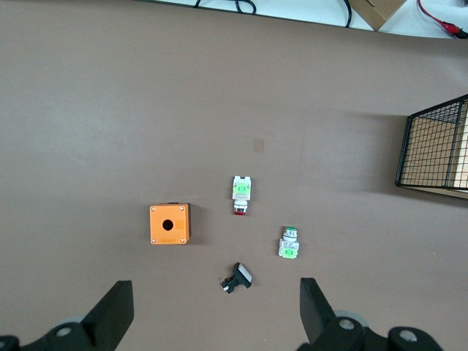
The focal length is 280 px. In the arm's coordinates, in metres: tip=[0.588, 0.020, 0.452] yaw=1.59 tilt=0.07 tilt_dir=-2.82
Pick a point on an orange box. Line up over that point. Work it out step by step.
Orange box: at (170, 219)
Spot straight below the gripper: (236, 203)
Error right in the picture ≈ -0.131 m
Error up in the picture ≈ -0.024 m
Picture right, in the arm's axes = (cos(yaw), sin(yaw)) = (cos(1.59), sin(1.59)) = (-0.019, 1.000)
Picture up, in the arm's axes = (-sin(yaw), cos(yaw)) = (-1.000, -0.019)
Move = error right × picture right + error up × picture up = -0.131 × (-0.019, 1.000) + (-0.024) × (-1.000, -0.019) = (0.026, -0.131) m
Goal = tip + move = (0.588, 0.020) + (0.026, -0.131) = (0.614, -0.111) m
Distance to move = √(0.026² + (-0.131)²) = 0.134 m
Lined up already (within 0.02 m)? 0.134 ≥ 0.02, so no
